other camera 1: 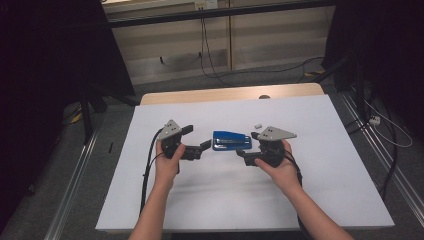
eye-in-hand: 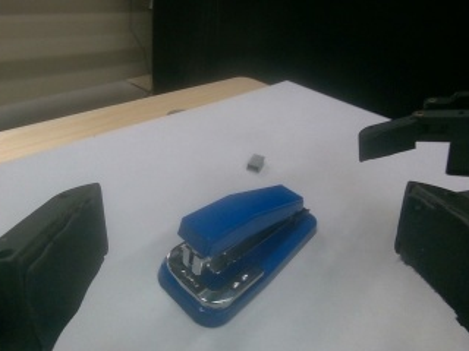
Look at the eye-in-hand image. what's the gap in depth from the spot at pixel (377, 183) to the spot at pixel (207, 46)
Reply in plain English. Roughly 65.3 cm farther from the camera.
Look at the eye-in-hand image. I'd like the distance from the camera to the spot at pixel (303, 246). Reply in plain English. The depth is 25.4 cm.
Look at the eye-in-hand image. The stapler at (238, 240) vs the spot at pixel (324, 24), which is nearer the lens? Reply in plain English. That's the stapler at (238, 240).
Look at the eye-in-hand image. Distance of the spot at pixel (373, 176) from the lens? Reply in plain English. Looks like 36.6 cm.
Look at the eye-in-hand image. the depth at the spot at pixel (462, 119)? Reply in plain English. The camera is 20.2 cm from the spot at pixel (462, 119).
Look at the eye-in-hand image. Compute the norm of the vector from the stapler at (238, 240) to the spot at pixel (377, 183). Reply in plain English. Just about 23.0 cm.
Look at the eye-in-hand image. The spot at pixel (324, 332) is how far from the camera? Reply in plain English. It's roughly 19.6 cm from the lens.
